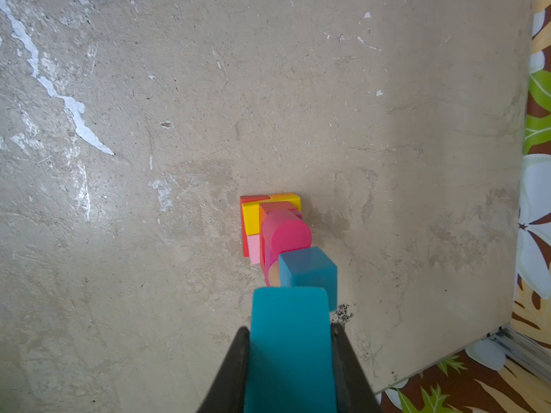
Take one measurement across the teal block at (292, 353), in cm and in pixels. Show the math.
Real size ~ 2.8 cm
Opposite edges: (249, 353), (331, 353)
Apparent size = 331 - 249 = 82 px
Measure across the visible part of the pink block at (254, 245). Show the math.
Real size ~ 2.9 cm
Opposite edges: (253, 235), (256, 264)
Apparent size = sqrt((256 - 253)**2 + (264 - 235)**2) = 29 px
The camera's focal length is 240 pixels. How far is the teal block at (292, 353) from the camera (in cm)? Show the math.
Depth = focal length * real size / apparent size = 240 * 2.8 / 82 = 8.2 cm
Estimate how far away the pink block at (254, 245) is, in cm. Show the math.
Depth = focal length * real size / apparent size = 240 * 2.9 / 29 = 24.0 cm
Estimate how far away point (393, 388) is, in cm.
45.0
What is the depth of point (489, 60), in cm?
29.3
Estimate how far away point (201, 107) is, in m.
0.22
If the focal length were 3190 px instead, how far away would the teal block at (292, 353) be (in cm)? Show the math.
Depth = focal length * real size / apparent size = 3190 * 2.8 / 82 = 108.9 cm
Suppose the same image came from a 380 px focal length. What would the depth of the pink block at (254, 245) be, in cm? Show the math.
Depth = focal length * real size / apparent size = 380 * 2.9 / 29 = 38.0 cm
